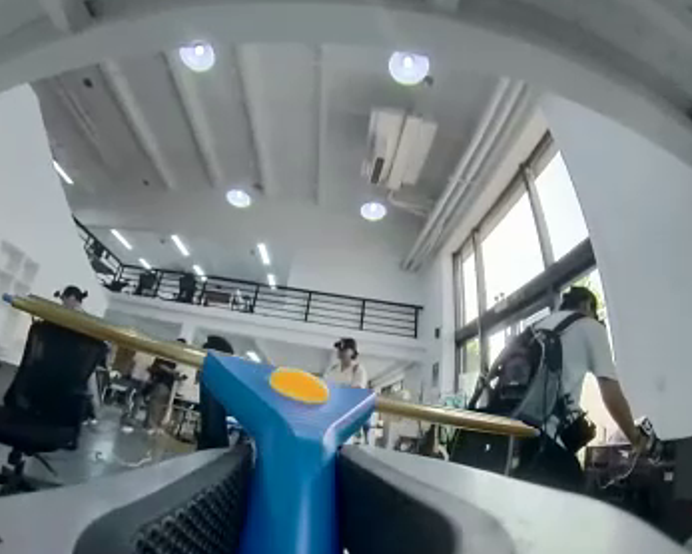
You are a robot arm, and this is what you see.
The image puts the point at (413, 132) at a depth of 4.99 meters.
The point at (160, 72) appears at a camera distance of 4.71 meters.
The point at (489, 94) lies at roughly 4.58 meters from the camera.
